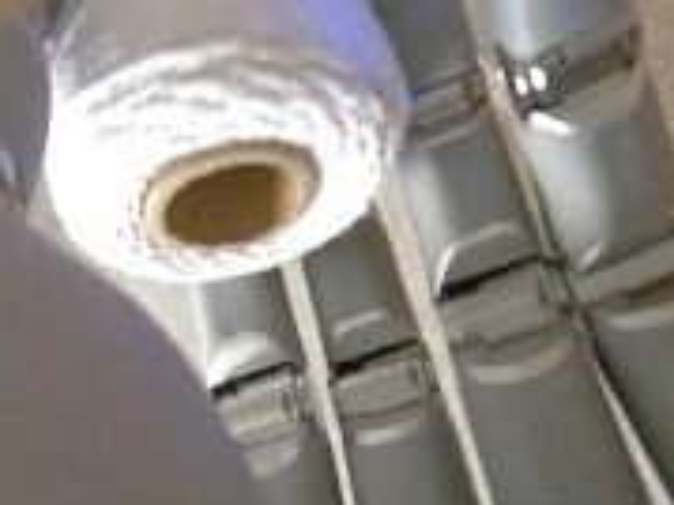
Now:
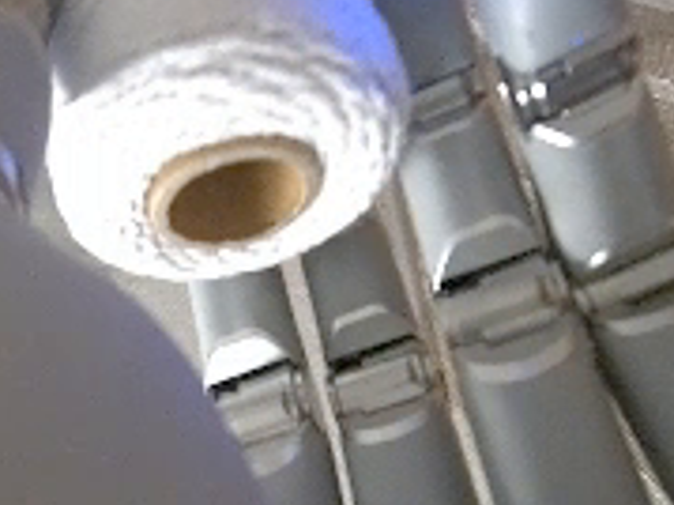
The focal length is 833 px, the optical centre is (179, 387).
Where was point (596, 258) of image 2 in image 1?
moved
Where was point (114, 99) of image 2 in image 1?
moved
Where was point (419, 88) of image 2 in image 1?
moved
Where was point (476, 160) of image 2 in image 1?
moved
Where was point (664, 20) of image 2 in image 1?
out of view
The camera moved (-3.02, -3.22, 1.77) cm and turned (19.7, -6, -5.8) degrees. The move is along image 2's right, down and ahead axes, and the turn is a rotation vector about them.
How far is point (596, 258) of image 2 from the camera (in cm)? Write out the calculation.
Match in image 1: it moved, so can't triangulate
Depth by eye ≈ 10.4 cm
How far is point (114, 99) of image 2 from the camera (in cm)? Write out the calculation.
Match in image 1: it moved, so can't triangulate
Depth by eye ≈ 10.4 cm
